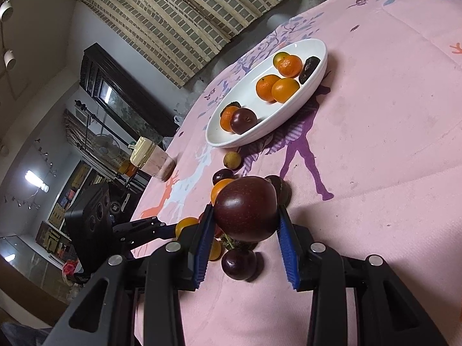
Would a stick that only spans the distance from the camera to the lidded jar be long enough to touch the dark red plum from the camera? yes
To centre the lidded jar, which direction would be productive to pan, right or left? left
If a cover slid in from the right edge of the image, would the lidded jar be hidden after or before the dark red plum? after
